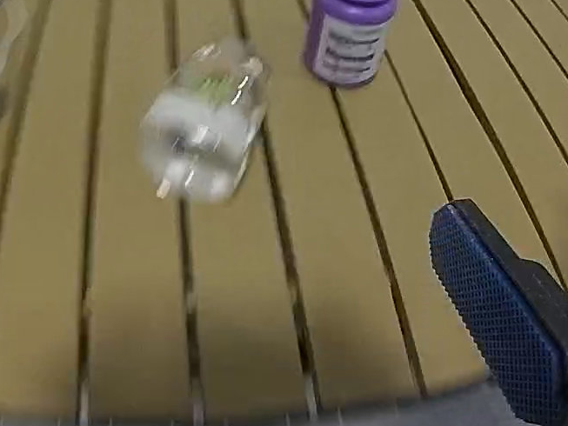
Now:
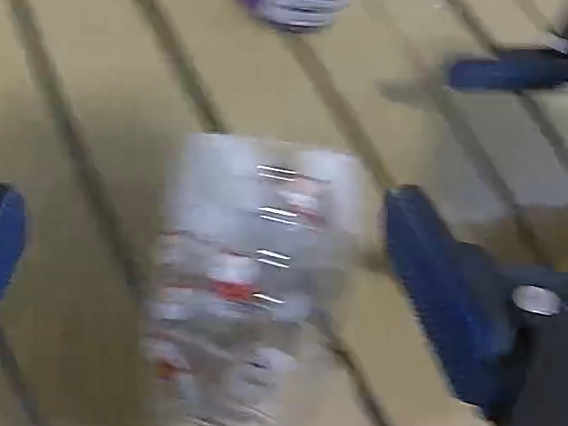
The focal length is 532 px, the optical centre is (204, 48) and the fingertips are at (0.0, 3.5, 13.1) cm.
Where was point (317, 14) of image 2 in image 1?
[341, 72]
